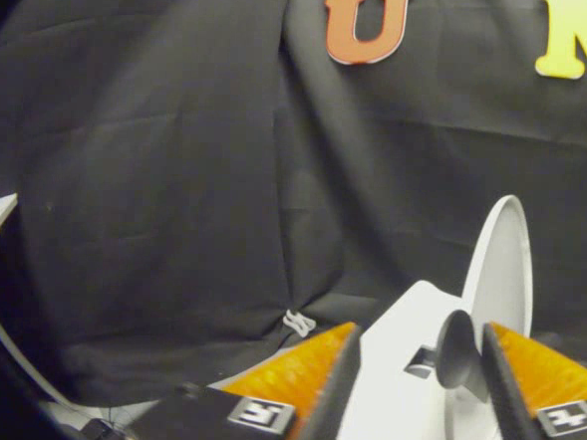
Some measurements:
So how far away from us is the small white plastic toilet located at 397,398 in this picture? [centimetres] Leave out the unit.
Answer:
29.7
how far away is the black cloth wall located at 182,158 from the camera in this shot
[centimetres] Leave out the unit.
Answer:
97.6
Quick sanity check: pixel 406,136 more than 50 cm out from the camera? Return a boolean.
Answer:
true
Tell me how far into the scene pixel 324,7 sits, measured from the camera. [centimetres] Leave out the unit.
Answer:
87.5
